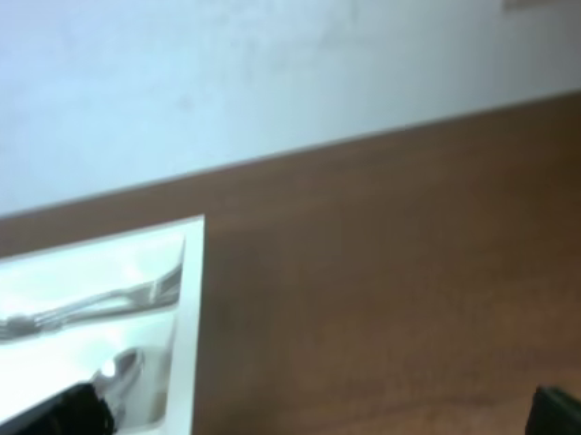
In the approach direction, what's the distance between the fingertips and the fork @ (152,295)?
roughly 0.299 m
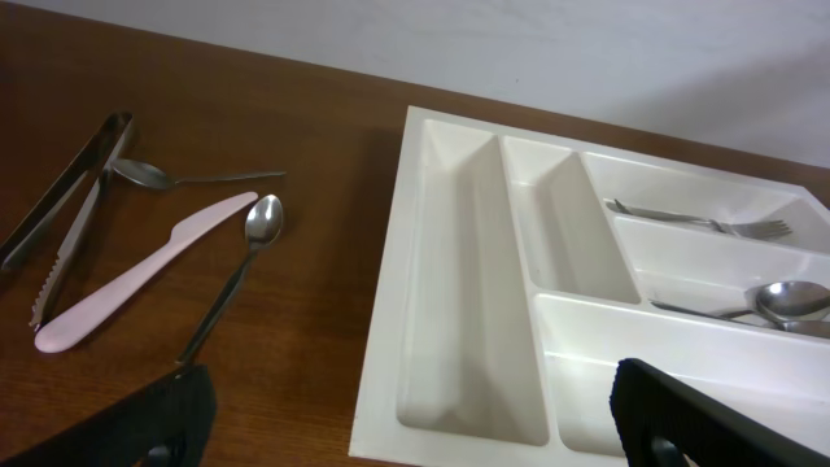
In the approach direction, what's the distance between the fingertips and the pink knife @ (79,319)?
roughly 0.122 m
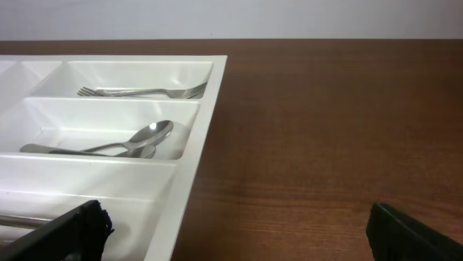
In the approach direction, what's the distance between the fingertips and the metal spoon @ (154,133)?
roughly 0.221 m
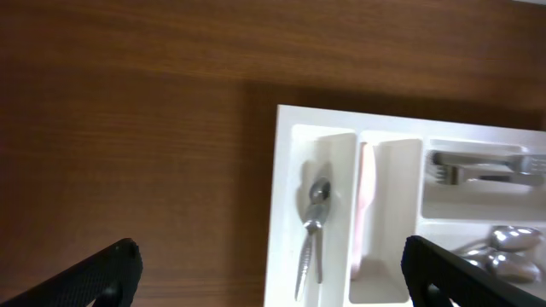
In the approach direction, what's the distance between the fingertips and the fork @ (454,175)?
roughly 0.255 m
